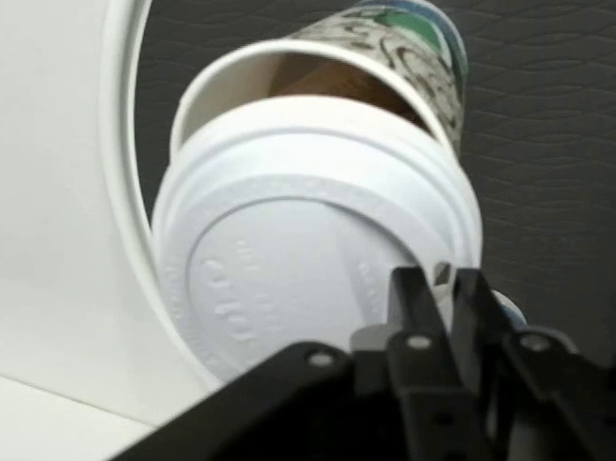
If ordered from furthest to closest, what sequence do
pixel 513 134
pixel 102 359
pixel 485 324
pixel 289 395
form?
pixel 102 359
pixel 513 134
pixel 485 324
pixel 289 395

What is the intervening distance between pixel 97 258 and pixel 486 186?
24.5 centimetres

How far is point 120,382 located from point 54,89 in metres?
0.21

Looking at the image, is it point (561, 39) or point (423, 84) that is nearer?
point (423, 84)

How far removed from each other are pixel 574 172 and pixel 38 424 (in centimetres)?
41.1

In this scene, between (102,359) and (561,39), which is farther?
(102,359)

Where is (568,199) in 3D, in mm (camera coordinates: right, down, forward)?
(112, -13, 295)

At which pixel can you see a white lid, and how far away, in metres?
(287,231), 0.164 metres

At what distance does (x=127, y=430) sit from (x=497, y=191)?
330 mm

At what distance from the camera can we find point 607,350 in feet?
1.06

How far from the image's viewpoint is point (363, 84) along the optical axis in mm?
194

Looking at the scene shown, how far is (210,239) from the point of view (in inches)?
6.68

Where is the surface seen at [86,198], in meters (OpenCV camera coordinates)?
(-0.130, -0.019, 0.406)

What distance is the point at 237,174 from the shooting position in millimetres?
161

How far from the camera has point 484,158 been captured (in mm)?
299

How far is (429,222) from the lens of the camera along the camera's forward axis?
162 mm

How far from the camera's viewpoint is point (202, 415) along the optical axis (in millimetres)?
104

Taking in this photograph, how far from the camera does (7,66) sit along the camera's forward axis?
380mm
